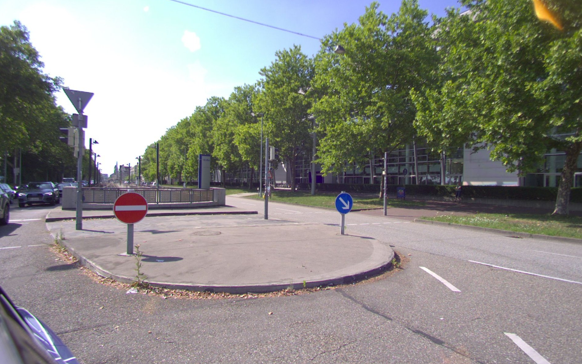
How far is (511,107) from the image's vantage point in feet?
47.7

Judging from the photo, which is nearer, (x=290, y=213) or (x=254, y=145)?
(x=290, y=213)

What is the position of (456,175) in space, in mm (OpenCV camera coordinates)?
(21507, -766, 40136)

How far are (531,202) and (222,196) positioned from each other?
74.6 feet

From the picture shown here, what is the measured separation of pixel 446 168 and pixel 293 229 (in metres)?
38.8

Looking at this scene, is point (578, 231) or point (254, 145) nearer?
point (578, 231)

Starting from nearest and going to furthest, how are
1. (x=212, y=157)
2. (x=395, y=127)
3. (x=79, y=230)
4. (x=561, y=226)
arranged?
(x=79, y=230), (x=561, y=226), (x=395, y=127), (x=212, y=157)

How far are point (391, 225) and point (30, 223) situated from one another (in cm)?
1433

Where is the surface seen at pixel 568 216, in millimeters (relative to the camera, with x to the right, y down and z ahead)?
(14096, 1709, 15742)

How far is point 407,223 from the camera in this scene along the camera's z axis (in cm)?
1414

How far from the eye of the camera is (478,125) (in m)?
15.1

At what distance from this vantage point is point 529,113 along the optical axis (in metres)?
14.0

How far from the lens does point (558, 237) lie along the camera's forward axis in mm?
10259

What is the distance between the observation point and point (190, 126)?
6194cm

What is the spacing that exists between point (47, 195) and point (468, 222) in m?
24.5

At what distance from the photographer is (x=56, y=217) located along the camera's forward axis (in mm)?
11858

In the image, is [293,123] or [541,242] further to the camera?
[293,123]

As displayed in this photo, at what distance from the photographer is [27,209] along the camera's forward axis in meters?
18.4

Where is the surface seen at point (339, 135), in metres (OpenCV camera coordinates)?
(3.72, -3.50, 23.45)

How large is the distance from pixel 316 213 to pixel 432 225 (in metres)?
6.50

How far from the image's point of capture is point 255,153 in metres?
34.5

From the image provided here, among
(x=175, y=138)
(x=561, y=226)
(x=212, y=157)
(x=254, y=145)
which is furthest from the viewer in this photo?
(x=175, y=138)

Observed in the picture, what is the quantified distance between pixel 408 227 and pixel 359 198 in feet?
65.1
